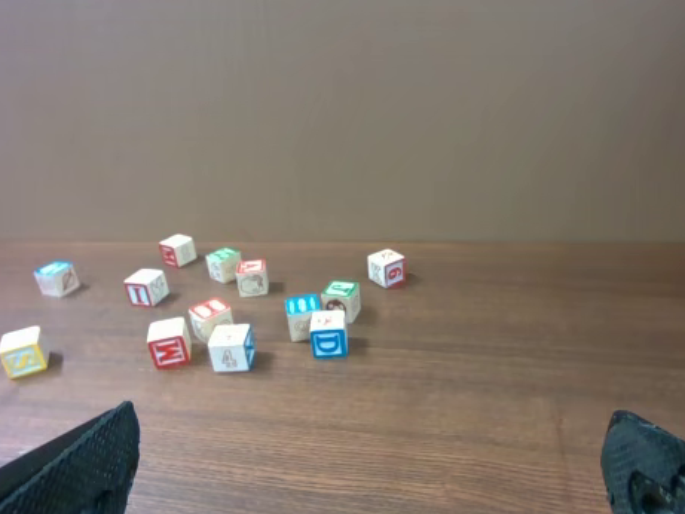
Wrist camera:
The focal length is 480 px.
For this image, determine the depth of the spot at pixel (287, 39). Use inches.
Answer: approx. 21.8 inches
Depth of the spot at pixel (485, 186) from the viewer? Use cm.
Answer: approx. 58.3 centimeters
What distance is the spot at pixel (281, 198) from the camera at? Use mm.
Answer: approx. 646 millimeters
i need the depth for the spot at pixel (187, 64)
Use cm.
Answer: approx. 59.1 centimeters
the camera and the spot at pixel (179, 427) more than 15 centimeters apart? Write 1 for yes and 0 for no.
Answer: 1
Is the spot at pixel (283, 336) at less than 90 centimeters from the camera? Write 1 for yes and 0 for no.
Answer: 1
